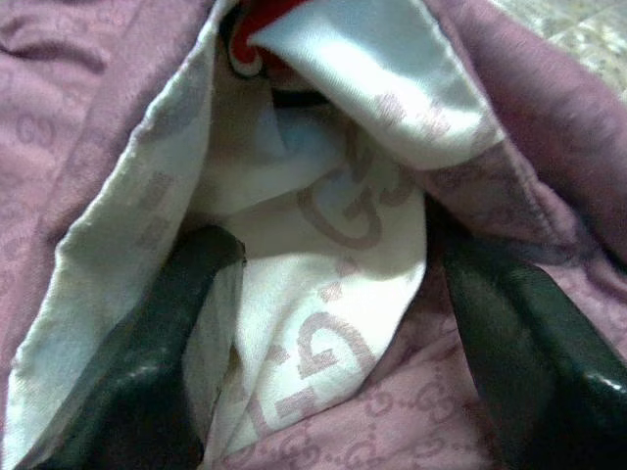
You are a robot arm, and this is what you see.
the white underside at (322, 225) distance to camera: 11.0 cm
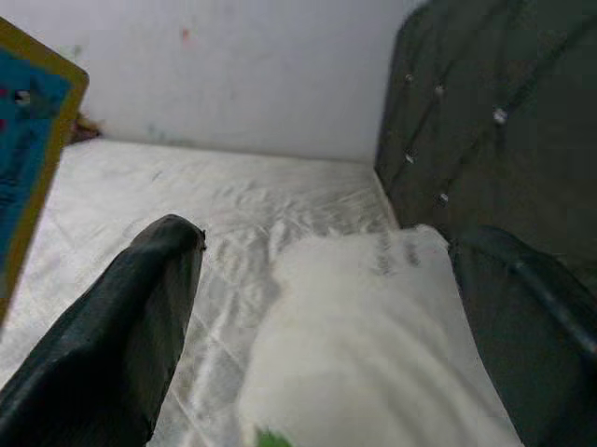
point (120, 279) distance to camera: 6.6 cm
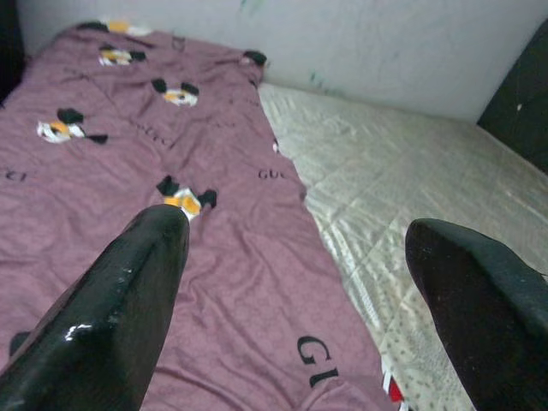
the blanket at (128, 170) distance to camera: 66.2 cm
